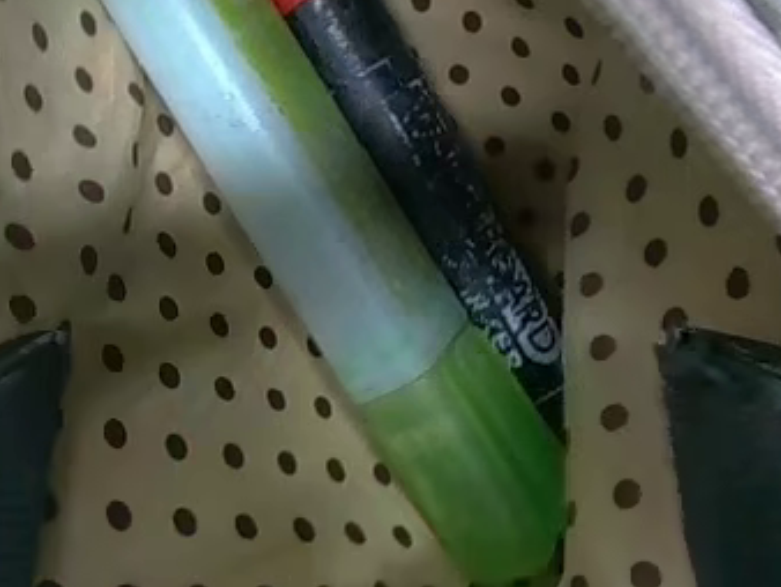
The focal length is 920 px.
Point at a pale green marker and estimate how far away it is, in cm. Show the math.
Position in the image: (313, 225)
Edge pixels: (273, 274), (394, 196)
Apparent size = sqrt((394 - 273)^2 + (274 - 196)^2) = 144 px
True size: about 2.6 cm
Depth = focal length * true size / apparent size = 920 * 2.6 / 144 = 16.6 cm
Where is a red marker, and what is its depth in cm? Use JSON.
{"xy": [370, 72], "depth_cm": 16.8}
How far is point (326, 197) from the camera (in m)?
0.161
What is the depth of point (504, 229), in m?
0.162
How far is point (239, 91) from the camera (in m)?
0.158
